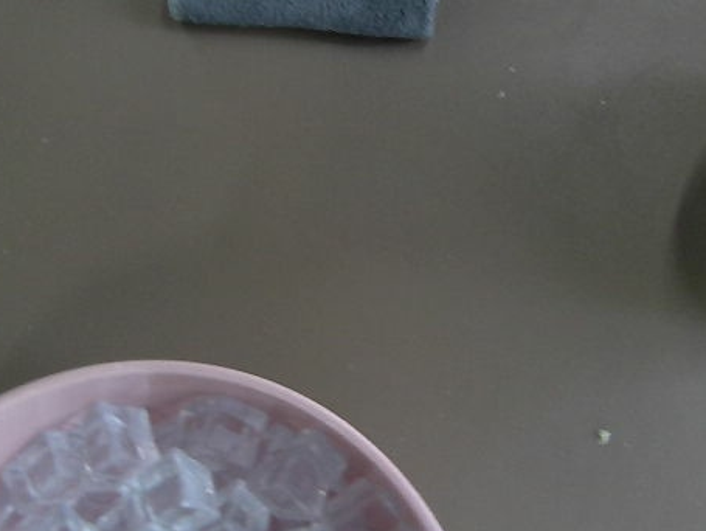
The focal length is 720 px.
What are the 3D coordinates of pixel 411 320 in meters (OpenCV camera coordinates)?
(0.026, 0.024, 0.314)

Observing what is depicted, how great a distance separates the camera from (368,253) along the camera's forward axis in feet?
1.047

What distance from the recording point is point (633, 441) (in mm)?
302

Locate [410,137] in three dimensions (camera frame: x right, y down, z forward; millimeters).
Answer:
(26, -59, 327)

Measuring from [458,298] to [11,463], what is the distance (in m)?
0.182

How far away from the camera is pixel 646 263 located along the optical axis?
1.030ft

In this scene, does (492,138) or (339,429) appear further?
(492,138)

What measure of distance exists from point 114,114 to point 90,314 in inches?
3.64

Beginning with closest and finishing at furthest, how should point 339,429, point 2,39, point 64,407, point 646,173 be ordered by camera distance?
point 339,429, point 64,407, point 646,173, point 2,39

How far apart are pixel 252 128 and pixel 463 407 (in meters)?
0.157

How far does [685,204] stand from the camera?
31.7 cm

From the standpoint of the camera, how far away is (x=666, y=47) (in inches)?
12.97

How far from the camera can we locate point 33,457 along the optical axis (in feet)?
0.810

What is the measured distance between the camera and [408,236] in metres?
0.320

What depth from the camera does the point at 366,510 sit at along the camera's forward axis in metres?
0.235

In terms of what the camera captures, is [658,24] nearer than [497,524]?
No

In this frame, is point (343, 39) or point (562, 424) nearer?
point (562, 424)

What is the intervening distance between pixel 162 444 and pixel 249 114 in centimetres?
15.5

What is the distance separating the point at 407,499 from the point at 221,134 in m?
0.193

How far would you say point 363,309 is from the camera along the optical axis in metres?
0.315

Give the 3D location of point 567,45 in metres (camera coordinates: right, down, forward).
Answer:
(0.101, -0.103, 0.331)

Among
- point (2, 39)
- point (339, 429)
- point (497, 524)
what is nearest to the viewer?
point (339, 429)

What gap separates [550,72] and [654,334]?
128 mm
